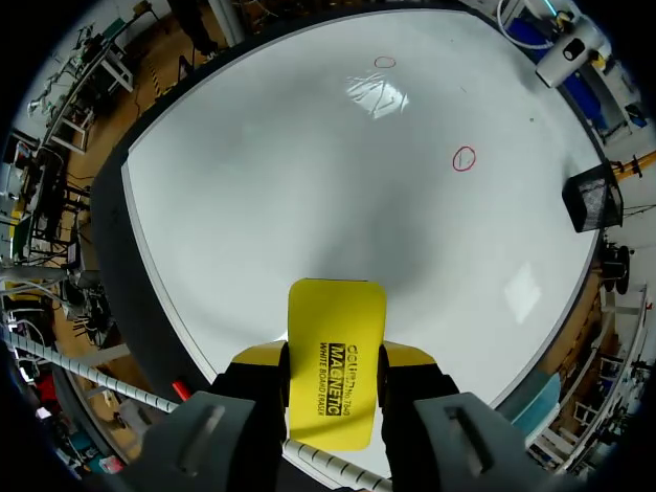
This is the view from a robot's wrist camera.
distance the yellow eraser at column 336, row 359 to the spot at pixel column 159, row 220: 24 cm
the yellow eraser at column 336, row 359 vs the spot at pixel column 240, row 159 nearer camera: The yellow eraser at column 336, row 359
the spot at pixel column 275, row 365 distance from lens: 8 cm
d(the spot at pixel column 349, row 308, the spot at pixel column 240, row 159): 18 cm
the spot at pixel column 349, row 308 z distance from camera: 10 cm
